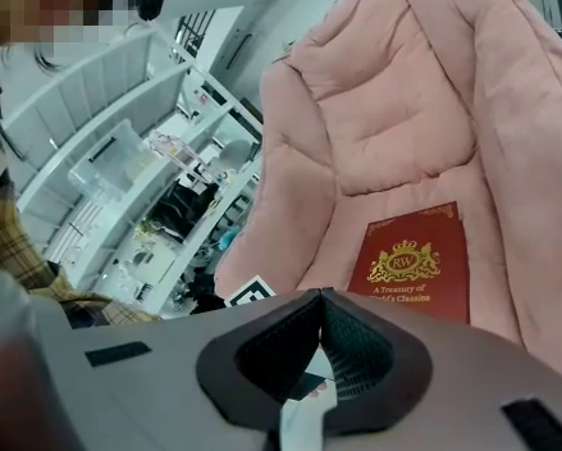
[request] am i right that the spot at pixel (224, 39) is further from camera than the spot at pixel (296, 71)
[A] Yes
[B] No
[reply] [A]
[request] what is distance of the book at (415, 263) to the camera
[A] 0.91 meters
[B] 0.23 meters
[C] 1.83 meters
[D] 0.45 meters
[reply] [B]
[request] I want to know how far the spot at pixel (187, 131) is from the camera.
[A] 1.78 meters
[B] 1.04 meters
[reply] [B]
